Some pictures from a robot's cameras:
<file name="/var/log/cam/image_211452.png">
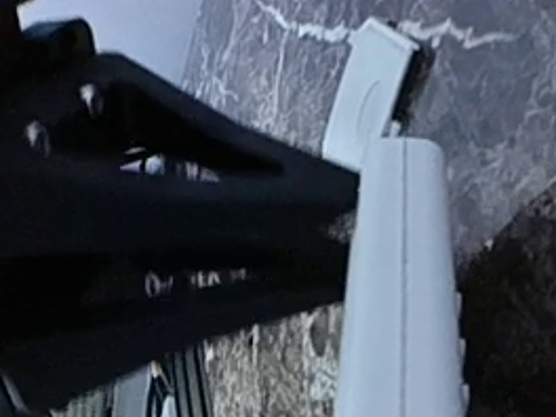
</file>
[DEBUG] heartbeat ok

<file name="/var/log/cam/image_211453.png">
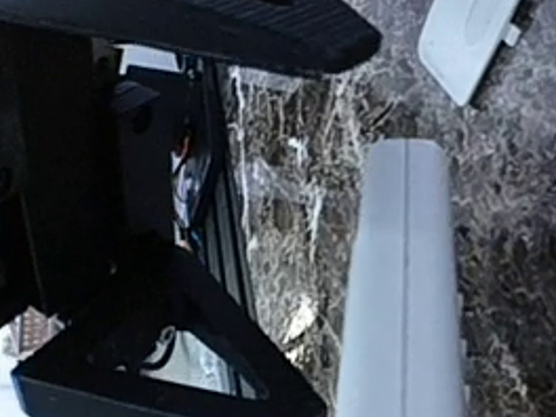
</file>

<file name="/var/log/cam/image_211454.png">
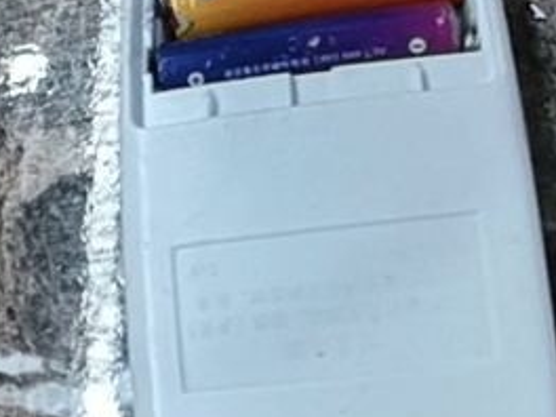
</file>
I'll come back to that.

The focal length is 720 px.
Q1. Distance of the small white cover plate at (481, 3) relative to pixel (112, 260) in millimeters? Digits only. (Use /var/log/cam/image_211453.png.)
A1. 123

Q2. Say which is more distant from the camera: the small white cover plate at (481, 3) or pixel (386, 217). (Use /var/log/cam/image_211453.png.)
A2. small white cover plate at (481, 3)

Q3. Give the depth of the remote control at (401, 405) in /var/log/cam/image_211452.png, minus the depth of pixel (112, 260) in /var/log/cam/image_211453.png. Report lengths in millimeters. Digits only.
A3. -121

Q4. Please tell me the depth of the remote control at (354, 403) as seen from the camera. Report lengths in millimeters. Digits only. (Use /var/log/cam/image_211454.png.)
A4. 82

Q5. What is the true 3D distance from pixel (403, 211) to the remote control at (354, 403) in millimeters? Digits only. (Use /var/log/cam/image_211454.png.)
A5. 24

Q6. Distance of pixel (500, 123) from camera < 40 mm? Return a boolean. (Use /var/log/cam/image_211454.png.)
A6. False

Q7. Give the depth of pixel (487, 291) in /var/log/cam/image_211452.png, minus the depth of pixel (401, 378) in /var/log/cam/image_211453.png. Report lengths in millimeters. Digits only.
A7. 55

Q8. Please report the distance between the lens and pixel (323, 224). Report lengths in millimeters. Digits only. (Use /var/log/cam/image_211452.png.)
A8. 134

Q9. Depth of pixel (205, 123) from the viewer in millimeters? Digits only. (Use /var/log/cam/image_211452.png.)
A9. 154

